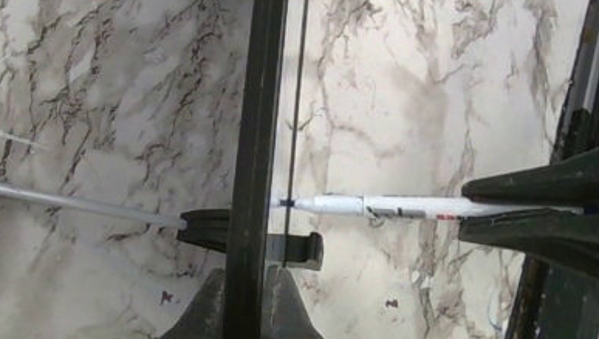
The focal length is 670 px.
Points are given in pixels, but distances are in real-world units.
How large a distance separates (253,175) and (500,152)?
0.385 metres

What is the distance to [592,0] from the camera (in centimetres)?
60.8

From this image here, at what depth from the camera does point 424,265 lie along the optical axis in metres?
0.394

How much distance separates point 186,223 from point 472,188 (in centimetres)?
12.7

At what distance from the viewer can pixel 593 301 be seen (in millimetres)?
481

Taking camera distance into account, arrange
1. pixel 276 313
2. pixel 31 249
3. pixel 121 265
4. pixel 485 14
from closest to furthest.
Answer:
pixel 276 313 < pixel 31 249 < pixel 121 265 < pixel 485 14

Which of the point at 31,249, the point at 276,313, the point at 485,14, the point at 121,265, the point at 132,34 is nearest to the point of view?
the point at 276,313

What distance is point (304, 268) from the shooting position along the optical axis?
32.7 centimetres

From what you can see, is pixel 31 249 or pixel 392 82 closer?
pixel 31 249

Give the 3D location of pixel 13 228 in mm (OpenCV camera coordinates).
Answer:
(-114, 23, 261)

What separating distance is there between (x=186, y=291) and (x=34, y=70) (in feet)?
0.382

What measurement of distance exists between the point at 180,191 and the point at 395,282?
0.452 feet

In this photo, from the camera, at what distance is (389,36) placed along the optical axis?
42.7cm

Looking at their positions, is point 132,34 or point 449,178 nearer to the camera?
point 132,34

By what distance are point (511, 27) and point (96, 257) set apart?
14.53 inches

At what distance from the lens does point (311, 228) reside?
1.151 feet

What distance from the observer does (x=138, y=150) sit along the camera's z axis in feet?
0.991

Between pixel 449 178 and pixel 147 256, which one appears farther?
pixel 449 178

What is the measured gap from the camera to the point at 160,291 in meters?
0.293

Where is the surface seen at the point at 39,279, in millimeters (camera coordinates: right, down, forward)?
(-104, 44, 262)

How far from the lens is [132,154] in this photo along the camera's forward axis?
30.0 centimetres

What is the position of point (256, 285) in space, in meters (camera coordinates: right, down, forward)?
(-0.007, 0.020, 0.113)

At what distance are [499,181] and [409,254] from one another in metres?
0.120
